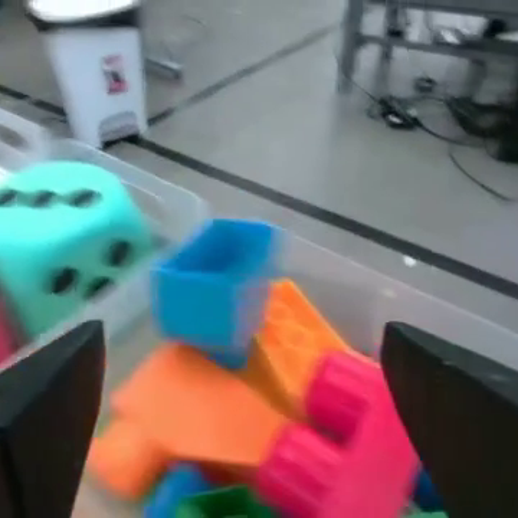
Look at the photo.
How far left/right must the TCP travel to sit in line with the bricks near (274, 389)? (Unit: centimetres) Answer: right by 1.6
